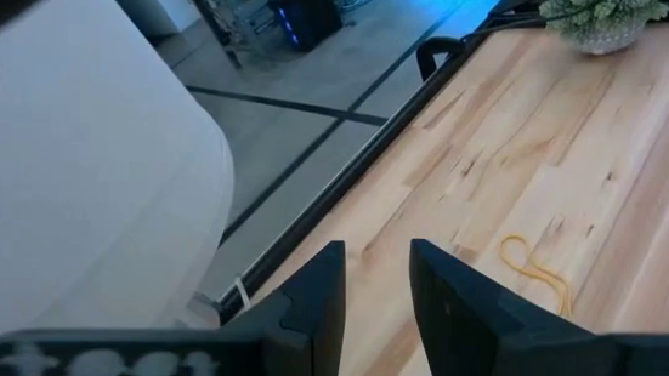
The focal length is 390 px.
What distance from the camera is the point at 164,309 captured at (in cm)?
20.2

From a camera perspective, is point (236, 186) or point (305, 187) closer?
point (305, 187)

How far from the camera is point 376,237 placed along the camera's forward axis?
0.497 m

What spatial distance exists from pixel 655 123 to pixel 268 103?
286.4 centimetres

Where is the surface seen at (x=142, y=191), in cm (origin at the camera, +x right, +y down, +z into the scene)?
(-9.1, 0.1, 18.8)

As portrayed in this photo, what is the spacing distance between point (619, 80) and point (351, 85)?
90.50 inches

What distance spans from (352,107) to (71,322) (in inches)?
95.48

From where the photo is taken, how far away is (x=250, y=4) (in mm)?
3423

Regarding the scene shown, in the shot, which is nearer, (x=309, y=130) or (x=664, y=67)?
(x=664, y=67)

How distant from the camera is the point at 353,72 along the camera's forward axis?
286.5 cm

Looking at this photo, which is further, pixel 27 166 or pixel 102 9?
pixel 102 9

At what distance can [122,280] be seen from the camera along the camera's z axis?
177 millimetres

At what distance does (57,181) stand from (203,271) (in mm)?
91

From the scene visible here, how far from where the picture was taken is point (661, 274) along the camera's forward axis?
1.084 feet

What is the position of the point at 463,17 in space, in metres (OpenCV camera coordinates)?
(0.917, -1.215, 2.766)

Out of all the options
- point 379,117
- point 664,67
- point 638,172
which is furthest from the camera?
point 379,117

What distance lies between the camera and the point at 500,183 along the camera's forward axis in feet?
1.558

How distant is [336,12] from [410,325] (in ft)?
11.781

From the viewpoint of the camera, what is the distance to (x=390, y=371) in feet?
1.214

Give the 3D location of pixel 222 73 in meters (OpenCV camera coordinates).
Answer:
(-1.145, -1.179, 4.066)

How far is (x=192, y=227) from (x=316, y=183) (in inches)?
74.09

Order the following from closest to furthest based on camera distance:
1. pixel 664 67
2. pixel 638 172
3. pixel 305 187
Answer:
1. pixel 638 172
2. pixel 664 67
3. pixel 305 187

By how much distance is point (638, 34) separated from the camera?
1.739 feet
